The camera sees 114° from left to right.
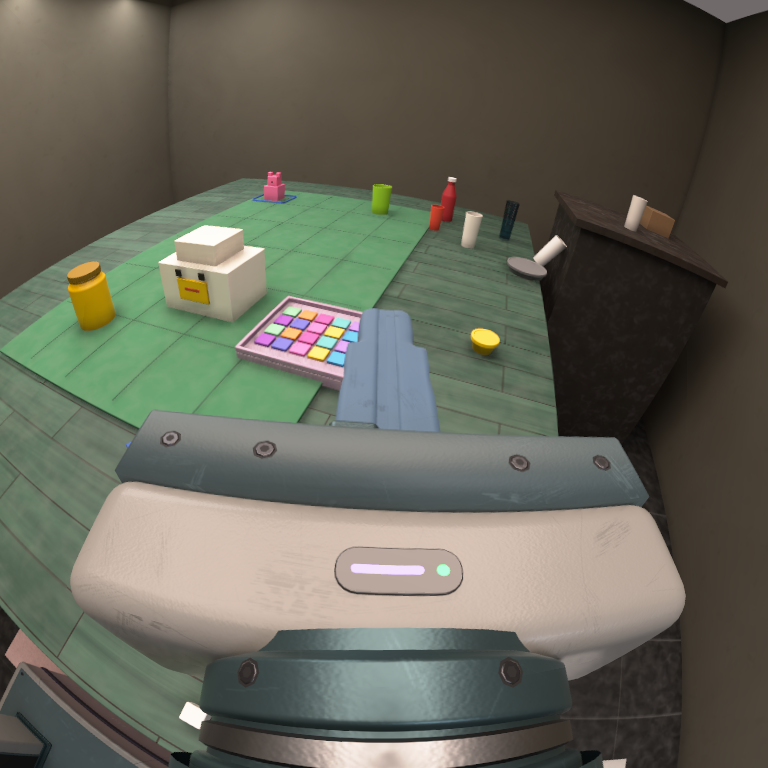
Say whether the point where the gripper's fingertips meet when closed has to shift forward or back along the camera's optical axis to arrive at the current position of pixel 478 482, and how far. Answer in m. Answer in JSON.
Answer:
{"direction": "back", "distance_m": 0.093}

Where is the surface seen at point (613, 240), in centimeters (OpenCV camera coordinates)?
(78.6, -49.2, 109.8)

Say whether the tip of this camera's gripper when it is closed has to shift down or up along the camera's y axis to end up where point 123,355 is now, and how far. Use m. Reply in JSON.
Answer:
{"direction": "up", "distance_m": 0.037}

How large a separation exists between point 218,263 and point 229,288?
6.6cm

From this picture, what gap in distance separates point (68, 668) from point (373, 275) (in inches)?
42.14

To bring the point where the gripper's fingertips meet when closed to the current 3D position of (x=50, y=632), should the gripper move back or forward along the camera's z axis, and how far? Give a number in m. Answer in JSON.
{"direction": "forward", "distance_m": 0.120}

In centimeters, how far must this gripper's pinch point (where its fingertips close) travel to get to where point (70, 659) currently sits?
52.9

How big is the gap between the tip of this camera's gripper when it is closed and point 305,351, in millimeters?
569

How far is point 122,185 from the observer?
2.026 m

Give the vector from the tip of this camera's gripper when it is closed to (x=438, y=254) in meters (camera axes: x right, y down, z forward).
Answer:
(0.185, -0.417, 1.089)

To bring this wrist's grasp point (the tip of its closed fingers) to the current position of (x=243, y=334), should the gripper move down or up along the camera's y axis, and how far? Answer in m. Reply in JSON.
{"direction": "up", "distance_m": 0.081}

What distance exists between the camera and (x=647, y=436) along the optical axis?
174.9 cm

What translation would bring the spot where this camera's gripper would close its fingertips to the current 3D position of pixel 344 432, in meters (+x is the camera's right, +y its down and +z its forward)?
(-0.008, 0.032, -0.085)

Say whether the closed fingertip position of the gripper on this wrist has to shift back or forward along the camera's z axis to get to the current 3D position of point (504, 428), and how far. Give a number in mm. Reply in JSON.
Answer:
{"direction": "forward", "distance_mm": 494}

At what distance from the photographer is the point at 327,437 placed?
75mm

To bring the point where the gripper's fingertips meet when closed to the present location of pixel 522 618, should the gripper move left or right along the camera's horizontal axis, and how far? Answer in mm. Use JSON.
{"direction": "right", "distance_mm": 20}

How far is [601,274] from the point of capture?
118.6 centimetres

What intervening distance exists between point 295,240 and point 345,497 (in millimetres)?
1277

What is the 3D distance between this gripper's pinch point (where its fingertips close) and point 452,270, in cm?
107.1

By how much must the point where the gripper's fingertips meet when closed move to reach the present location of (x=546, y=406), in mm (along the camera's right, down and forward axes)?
(320, 67, 551)
